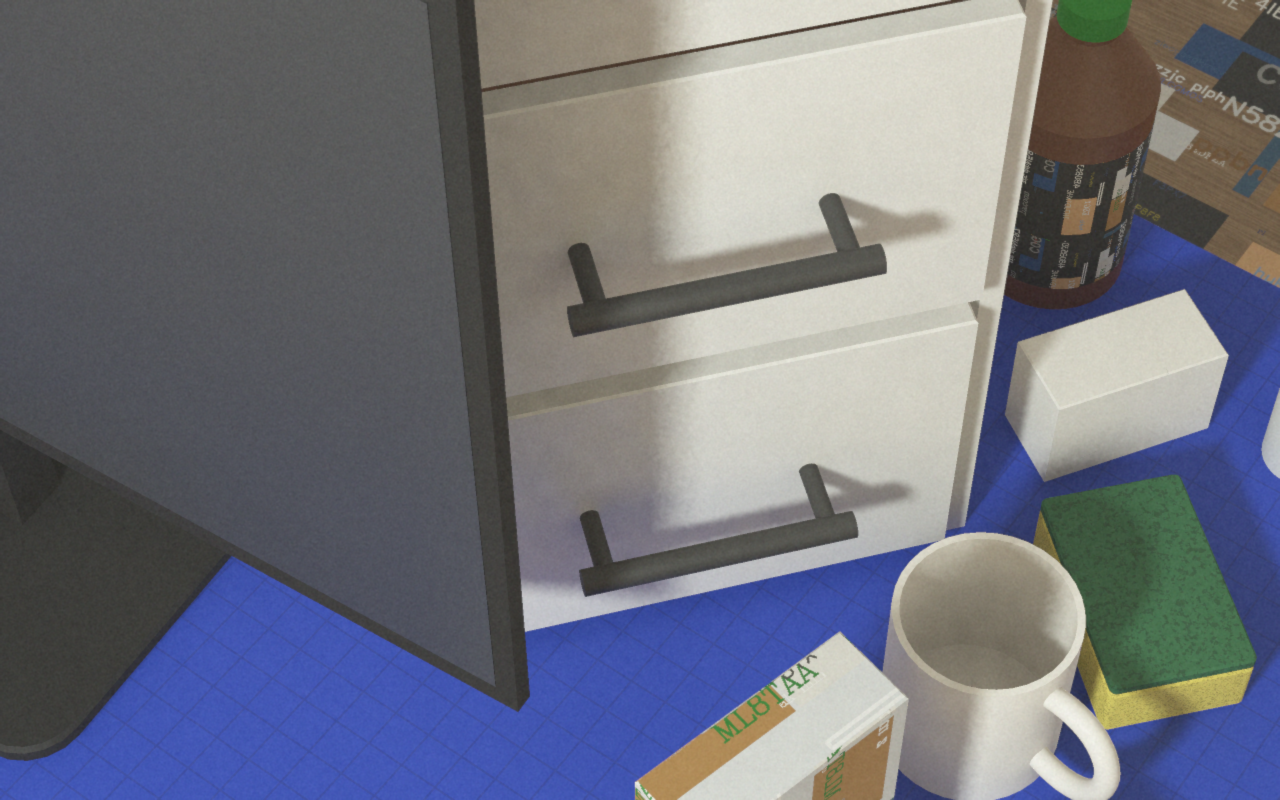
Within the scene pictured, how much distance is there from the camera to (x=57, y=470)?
44.54 inches

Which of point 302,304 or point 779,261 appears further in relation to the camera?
point 779,261

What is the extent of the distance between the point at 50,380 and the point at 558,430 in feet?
0.624

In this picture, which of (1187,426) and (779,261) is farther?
(1187,426)

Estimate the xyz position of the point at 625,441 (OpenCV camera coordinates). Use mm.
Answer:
(-6, 16, 989)

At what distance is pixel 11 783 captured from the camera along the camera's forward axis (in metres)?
1.050

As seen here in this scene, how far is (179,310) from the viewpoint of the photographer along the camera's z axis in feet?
2.840

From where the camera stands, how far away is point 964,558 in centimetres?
102.9

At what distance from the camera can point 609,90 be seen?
836mm

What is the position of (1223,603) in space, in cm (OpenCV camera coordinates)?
(23.8, 8.3, 105.6)

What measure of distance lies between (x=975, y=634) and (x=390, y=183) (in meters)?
0.429

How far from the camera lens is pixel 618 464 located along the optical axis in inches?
39.37

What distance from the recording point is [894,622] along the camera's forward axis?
99.5 cm

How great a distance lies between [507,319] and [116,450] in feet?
0.560

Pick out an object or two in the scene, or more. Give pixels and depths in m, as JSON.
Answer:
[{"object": "mug", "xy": [994, 642], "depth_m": 1.076}, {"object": "box", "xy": [1114, 384], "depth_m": 1.100}]

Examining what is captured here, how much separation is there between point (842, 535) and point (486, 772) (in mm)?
177

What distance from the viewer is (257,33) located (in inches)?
28.32

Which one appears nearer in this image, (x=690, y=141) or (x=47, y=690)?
(x=690, y=141)
